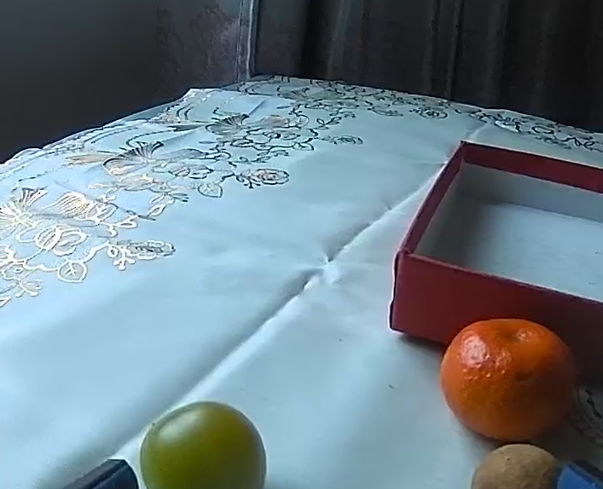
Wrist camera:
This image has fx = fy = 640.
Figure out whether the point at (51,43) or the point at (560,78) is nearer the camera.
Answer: the point at (51,43)
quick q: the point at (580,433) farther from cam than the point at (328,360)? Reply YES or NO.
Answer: NO
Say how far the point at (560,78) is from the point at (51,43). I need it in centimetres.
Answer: ~98 cm
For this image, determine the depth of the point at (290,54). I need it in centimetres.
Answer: ~78 cm
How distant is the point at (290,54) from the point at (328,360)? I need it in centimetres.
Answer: ~62 cm
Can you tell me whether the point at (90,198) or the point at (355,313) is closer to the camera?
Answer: the point at (355,313)
